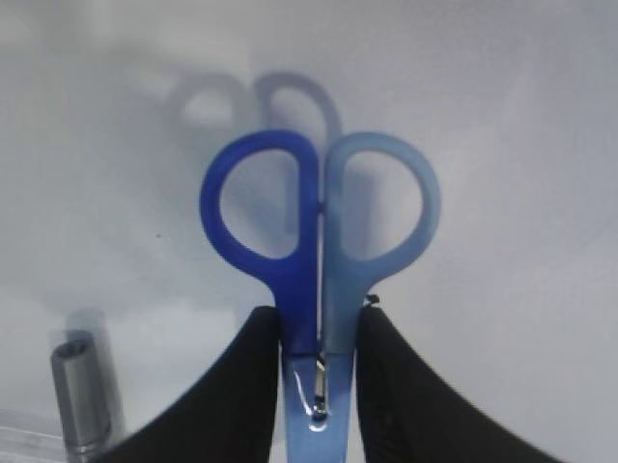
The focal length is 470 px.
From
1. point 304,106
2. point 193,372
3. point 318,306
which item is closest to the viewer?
point 318,306

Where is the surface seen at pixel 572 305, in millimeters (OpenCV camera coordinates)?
(91, 31, 166)

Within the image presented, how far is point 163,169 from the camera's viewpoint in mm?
137

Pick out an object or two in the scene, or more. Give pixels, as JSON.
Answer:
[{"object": "scissors", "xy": [319, 240]}]

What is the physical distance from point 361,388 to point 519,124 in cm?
9.3

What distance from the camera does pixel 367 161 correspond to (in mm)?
143

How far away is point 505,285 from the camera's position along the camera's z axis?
0.161 m

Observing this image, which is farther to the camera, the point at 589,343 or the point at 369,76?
the point at 589,343

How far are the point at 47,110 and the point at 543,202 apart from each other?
0.491 ft

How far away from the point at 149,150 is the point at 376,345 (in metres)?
0.084

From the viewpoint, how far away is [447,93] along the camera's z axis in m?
0.140

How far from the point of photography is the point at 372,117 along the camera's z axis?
0.455ft

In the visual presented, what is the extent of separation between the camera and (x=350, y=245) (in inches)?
5.93

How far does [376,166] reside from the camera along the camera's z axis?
0.144 m

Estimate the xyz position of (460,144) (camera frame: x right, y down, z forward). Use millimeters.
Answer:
(46, -22, 145)

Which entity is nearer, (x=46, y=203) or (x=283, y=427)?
(x=46, y=203)

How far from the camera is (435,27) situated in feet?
0.440

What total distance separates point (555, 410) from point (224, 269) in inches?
5.29
